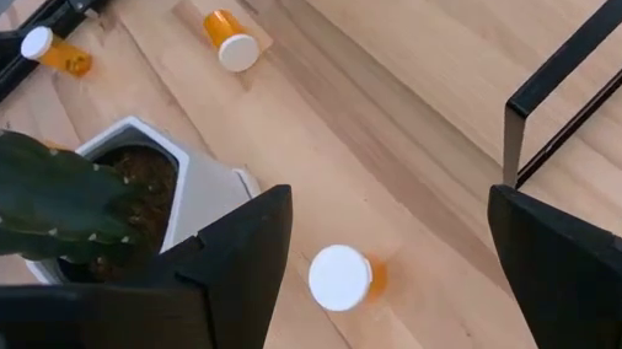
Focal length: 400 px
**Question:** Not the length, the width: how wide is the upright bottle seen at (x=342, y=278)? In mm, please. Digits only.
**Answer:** 43

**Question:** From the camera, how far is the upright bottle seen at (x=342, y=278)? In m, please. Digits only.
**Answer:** 0.283

